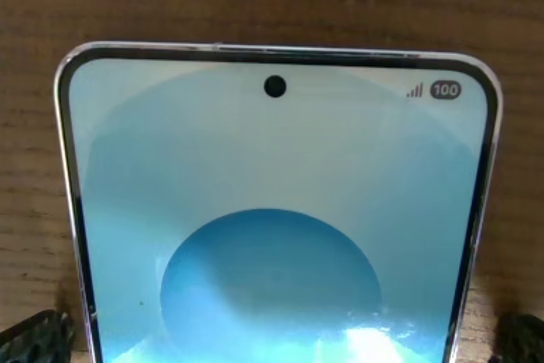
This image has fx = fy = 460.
Am I, at my fingertips, closer than 7cm to the phone at pixel (277, 165)?
Yes.
